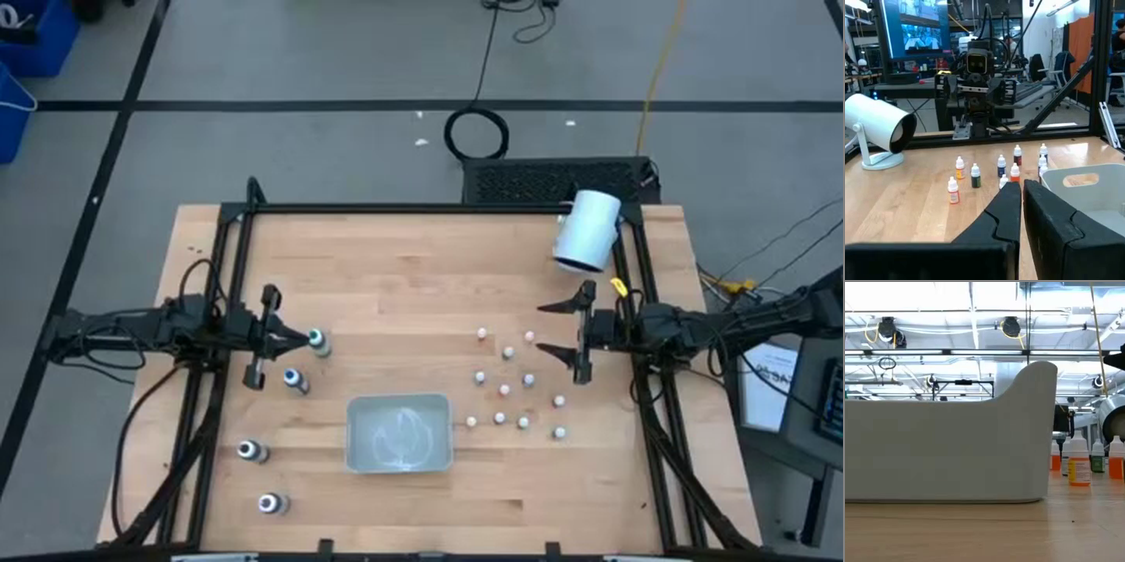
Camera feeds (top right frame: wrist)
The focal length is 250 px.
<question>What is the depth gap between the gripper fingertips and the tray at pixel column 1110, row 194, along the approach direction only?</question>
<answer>roughly 24.8 centimetres</answer>
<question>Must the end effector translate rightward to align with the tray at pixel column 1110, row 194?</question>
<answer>yes</answer>
